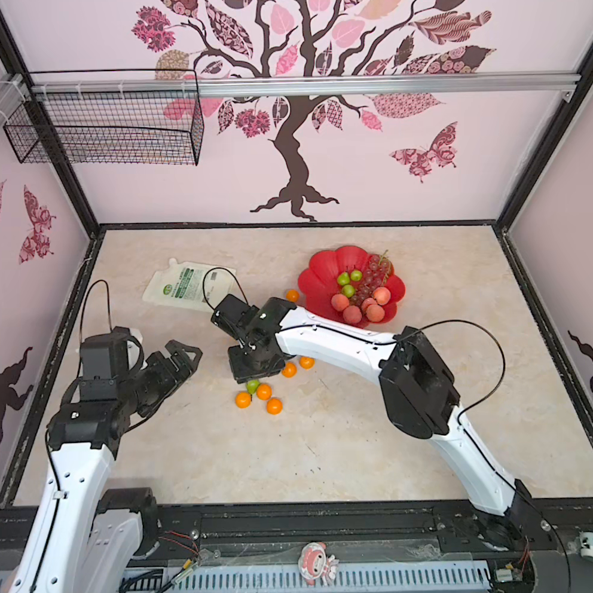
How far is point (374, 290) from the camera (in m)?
1.043
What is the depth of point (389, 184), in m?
1.192
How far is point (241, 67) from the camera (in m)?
0.927
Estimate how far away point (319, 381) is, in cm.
93.8
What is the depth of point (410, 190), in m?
1.194
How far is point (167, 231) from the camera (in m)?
1.247
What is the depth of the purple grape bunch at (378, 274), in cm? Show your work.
Edges: (371, 298), (385, 251)
Real span ≈ 12.5 cm
Span in the image = √((385 − 371)² + (298 − 251)²) = 49 px
Focal length ≈ 430 px
Depth = focal length × real span ÷ span in the image = 430 × 12.5 ÷ 49 = 109.7 cm
